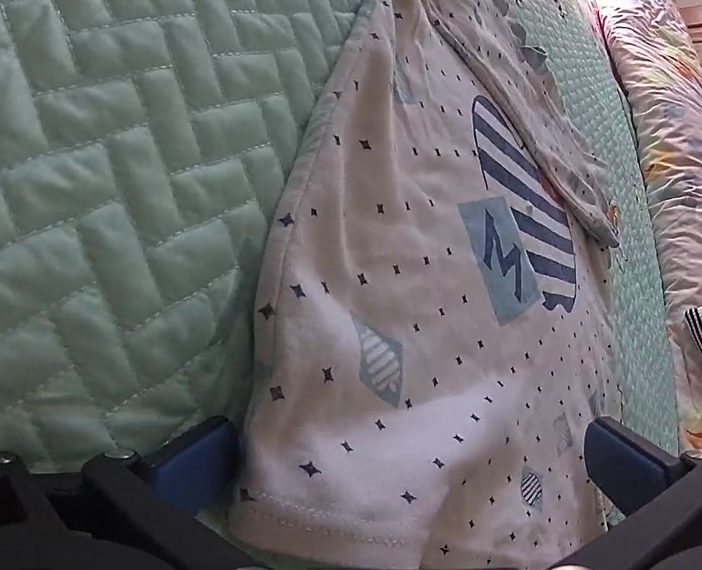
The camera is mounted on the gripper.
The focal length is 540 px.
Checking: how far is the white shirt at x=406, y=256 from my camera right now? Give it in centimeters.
About 21.6 cm from the camera.
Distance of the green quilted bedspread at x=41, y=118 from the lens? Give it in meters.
Roughly 0.109 m from the viewpoint.
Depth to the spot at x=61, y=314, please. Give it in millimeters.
I'd estimate 107 mm.
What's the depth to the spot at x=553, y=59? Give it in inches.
The spot at x=553, y=59 sits about 22.3 in away.
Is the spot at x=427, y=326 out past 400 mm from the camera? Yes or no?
No
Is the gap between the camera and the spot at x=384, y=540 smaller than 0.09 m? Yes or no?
No
